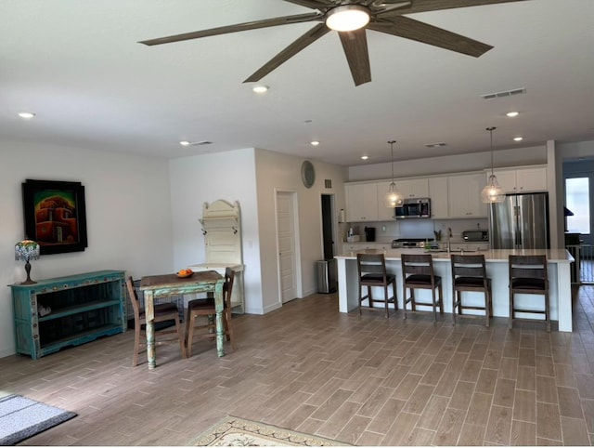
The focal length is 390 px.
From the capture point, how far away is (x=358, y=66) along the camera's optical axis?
87.0 inches

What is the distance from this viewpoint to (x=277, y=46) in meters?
2.64

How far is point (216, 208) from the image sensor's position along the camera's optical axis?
261 inches

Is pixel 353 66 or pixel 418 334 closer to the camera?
pixel 353 66

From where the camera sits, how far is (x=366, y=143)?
20.8 feet

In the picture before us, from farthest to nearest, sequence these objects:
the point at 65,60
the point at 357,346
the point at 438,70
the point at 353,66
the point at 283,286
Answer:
the point at 283,286, the point at 357,346, the point at 438,70, the point at 65,60, the point at 353,66

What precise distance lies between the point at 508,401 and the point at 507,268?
103 inches

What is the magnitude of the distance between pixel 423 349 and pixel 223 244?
11.8ft

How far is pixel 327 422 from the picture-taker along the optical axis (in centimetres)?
291

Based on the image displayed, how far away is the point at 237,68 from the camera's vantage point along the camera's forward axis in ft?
9.68

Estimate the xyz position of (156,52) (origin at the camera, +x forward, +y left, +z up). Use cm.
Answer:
(259, 92, 112)

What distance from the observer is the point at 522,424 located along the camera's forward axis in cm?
276

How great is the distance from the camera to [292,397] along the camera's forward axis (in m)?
3.36

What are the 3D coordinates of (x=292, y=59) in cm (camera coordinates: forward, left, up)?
(283, 3, 118)

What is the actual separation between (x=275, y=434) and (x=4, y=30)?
301 centimetres

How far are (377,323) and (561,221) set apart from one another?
4.60 meters

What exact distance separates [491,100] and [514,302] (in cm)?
280

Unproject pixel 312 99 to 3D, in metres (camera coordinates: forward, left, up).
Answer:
(3.83, -0.15, 1.20)

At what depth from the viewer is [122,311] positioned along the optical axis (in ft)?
18.7

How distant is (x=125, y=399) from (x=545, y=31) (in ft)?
14.0

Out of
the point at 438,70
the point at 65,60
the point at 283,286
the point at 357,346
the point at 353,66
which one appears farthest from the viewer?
the point at 283,286

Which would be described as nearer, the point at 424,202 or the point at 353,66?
the point at 353,66

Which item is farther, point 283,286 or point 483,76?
point 283,286
